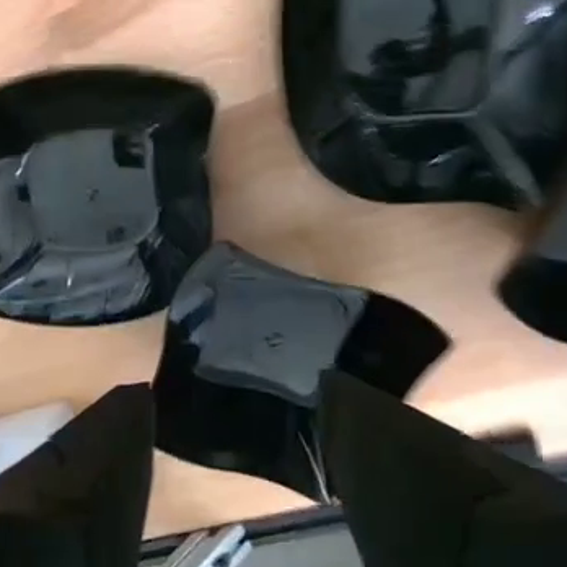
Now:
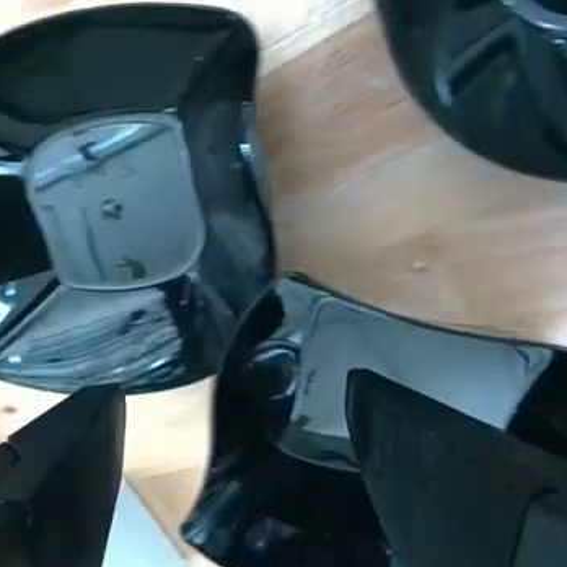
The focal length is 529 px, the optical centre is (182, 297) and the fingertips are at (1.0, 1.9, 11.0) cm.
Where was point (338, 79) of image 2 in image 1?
[254, 125]
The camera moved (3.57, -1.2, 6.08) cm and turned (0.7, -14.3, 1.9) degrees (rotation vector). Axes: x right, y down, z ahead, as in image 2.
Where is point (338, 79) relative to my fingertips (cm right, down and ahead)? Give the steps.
Match in image 1: (254, 125)
Lens distortion: small
With the camera's turn undone = (254, 125) rotated by (-0.7, 14.3, -1.9) degrees = (389, 116)
Parallax in x = 389 - 338 = 51 px
Pixels from centre = 389 - 182 = 207 px
Depth = (focal length * move right - pixels from centre * move ahead) / parallax = (529 * 3.57 - 207 * 6.08) / 51 = (1888.53 - 1258.56) / 51 = 629.97 / 51 = 12.4 cm
Right of the camera = (x - centre x) * depth / focal length = (338 - 182) * 12.4 / 529 = 3.7 cm
Down from the camera = (y - centre y) * depth / focal length = (79 - 297) * 12.4 / 529 = -5.1 cm
Offset = (right, down, depth) - fingertips = (3.7, -5.1, 12.4) - (1.0, 1.9, 11.0) = (2.7, -7.0, 1.4) cm
Between the fingers? no
